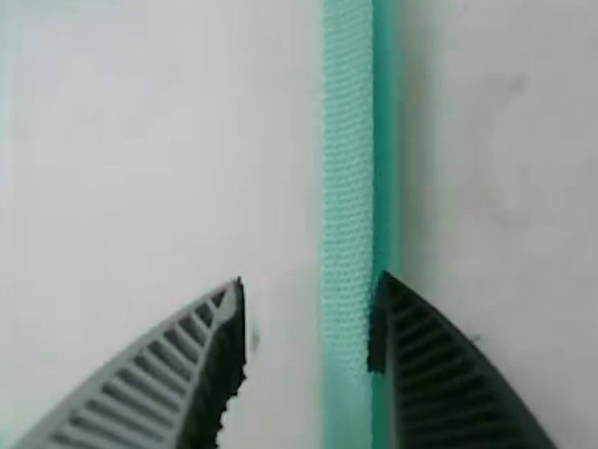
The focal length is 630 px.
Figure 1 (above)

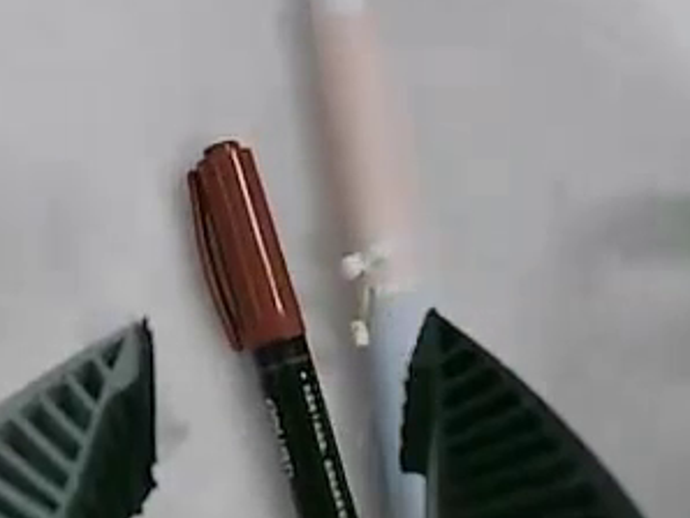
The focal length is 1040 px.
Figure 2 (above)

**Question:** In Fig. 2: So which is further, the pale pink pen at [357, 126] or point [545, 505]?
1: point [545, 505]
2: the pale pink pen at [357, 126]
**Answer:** 2

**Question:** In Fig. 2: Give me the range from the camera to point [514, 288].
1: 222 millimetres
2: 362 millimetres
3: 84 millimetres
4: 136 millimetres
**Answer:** 1

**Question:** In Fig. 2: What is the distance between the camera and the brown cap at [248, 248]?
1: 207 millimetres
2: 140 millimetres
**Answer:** 1

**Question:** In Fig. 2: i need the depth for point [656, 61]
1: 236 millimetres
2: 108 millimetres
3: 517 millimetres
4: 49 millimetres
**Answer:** 1

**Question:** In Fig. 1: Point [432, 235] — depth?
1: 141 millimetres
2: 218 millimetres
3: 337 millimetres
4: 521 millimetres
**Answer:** 1

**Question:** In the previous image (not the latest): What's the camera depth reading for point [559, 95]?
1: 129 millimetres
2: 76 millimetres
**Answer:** 1

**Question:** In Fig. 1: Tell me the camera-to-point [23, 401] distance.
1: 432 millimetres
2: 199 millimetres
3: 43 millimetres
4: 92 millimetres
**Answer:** 2

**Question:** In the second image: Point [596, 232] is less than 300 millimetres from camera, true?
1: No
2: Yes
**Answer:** 2

